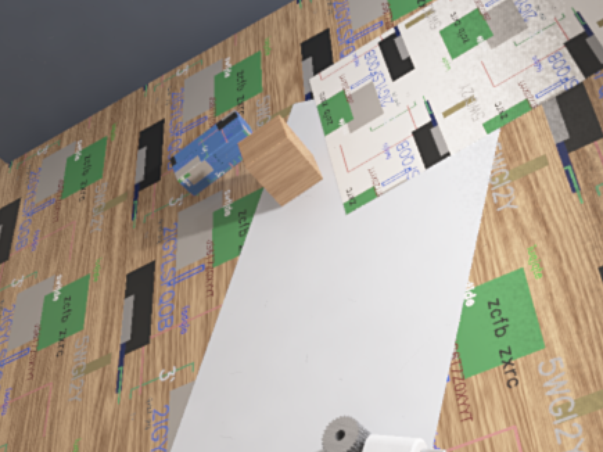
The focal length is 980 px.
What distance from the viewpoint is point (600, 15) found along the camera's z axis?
0.819 m

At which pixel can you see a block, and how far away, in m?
(279, 161), 0.869 m

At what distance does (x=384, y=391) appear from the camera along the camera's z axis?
709 millimetres

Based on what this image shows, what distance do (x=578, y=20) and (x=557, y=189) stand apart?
0.596 feet

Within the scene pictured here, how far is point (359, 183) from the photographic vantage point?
861 millimetres

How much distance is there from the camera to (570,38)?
0.823 metres

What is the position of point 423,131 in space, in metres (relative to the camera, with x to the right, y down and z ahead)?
(0.107, -0.083, 0.856)

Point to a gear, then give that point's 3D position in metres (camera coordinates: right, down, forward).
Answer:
(345,441), at (0.031, 0.149, 0.670)

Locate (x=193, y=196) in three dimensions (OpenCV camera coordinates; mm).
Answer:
(-109, -30, 988)

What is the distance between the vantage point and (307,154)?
2.923 feet

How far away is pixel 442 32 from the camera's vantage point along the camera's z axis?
0.924m

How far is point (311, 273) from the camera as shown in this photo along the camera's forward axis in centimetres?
82.7

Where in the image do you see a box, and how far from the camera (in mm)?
(211,154), 966 mm

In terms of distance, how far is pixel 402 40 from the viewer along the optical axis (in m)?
0.951

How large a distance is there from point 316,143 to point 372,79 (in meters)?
0.083
